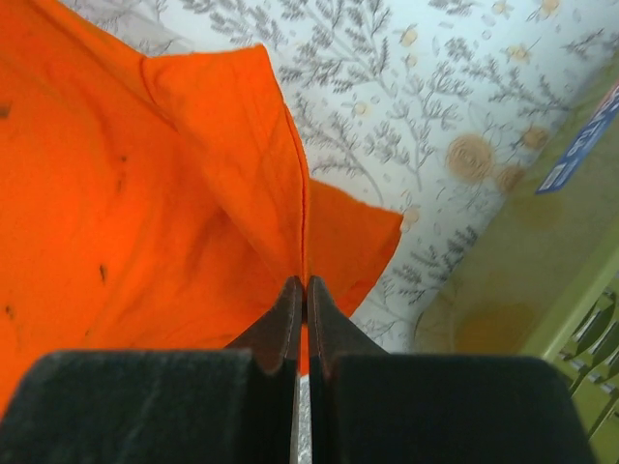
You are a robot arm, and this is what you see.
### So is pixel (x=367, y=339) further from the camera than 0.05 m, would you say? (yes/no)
Yes

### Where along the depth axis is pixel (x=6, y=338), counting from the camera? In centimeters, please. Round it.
About 30 cm

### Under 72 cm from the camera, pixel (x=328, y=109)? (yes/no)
Yes

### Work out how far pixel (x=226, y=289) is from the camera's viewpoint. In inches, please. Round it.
About 12 in

